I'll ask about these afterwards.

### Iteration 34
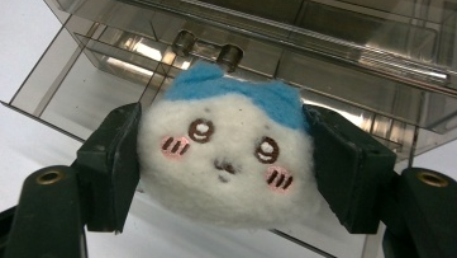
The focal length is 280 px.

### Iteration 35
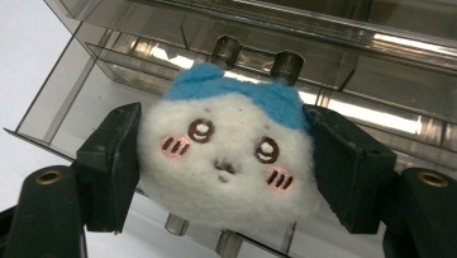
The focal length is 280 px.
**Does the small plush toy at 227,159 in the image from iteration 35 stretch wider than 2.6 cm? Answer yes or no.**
Yes.

